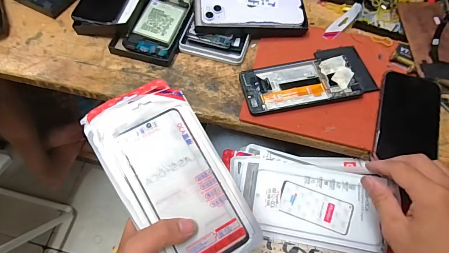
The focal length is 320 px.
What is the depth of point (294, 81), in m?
0.45
